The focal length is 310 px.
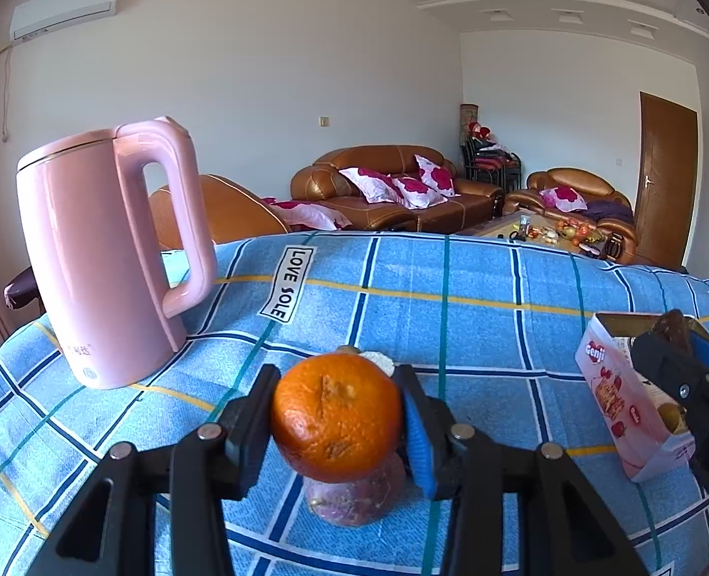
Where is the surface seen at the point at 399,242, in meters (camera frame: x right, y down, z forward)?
(0.048, -0.049, 0.330)

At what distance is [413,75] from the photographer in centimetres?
290.2

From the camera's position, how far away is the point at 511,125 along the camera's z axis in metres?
3.340

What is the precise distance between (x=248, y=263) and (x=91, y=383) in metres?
0.213

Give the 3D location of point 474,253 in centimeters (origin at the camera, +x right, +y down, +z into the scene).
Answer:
(12.7, -3.7, 30.9)

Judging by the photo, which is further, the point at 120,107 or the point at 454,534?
the point at 120,107

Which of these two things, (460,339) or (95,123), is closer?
(460,339)

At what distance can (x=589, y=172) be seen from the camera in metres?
2.806

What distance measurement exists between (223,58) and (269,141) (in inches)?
30.79

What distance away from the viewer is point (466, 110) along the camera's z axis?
11.994 feet

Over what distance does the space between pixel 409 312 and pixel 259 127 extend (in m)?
2.284

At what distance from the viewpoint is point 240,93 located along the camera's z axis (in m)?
1.826

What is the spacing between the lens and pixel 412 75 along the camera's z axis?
9.486ft

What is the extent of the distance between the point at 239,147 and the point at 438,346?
223.7 centimetres

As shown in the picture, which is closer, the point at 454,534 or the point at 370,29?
the point at 454,534

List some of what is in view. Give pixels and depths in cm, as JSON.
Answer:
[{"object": "orange mandarin", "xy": [337, 416], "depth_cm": 8.4}, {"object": "pink kettle", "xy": [107, 252], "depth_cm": 18.0}, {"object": "purple-brown fruit", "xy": [355, 500], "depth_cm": 10.9}]

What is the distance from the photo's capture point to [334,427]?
3.23 inches

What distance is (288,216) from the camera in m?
1.312
